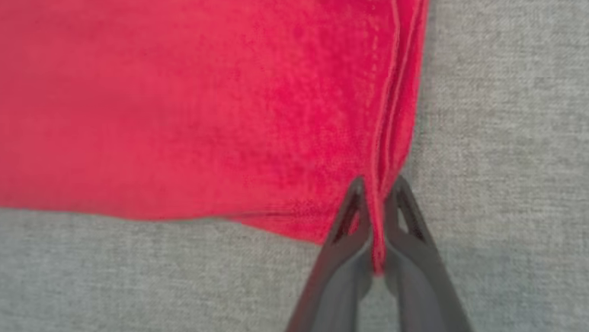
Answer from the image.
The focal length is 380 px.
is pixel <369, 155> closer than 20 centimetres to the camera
Yes

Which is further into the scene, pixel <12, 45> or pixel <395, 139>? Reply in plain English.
Farther: pixel <12, 45>

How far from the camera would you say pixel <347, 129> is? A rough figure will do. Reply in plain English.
Estimated at 11 centimetres.

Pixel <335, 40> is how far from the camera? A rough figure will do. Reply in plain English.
Roughly 11 centimetres from the viewpoint.

